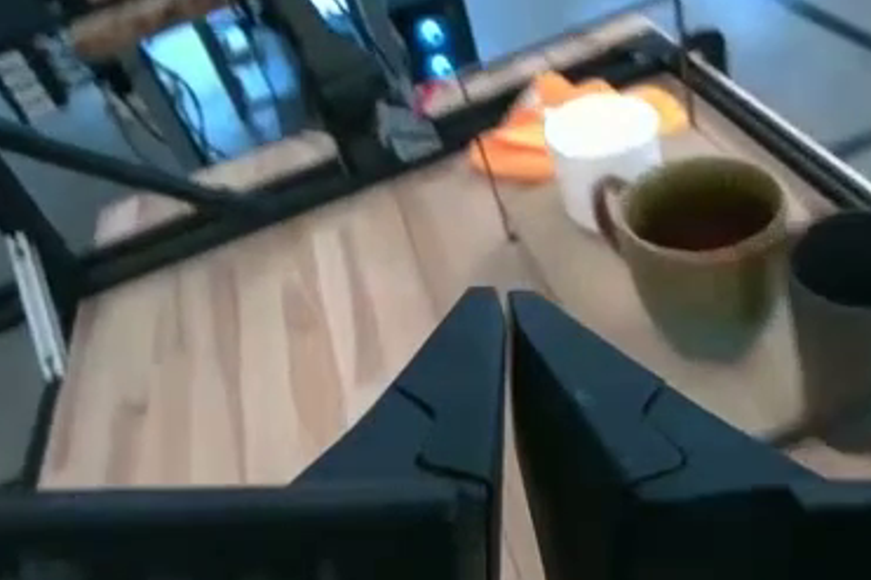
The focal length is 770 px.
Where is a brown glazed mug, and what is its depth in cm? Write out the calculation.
Pixel: (693, 226)
Edges: (680, 163), (725, 357)
Span in pixels = √((725 − 680)² + (357 − 163)²) = 199 px
Physical span ≈ 13.3 cm
Distance = focal length × physical span ÷ span in pixels = 770 × 13.3 ÷ 199 = 51.5 cm
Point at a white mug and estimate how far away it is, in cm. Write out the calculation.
Pixel: (599, 125)
Edges: (556, 172), (659, 145)
Span in pixels = √((659 − 556)² + (172 − 145)²) = 106 px
Physical span ≈ 8.2 cm
Distance = focal length × physical span ÷ span in pixels = 770 × 8.2 ÷ 106 = 59.6 cm
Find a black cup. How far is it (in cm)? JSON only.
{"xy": [869, 261], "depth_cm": 40.2}
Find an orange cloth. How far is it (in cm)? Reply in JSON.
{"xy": [510, 153], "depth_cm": 81.5}
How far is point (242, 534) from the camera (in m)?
0.034
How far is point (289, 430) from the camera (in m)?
0.625
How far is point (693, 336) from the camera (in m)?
0.509
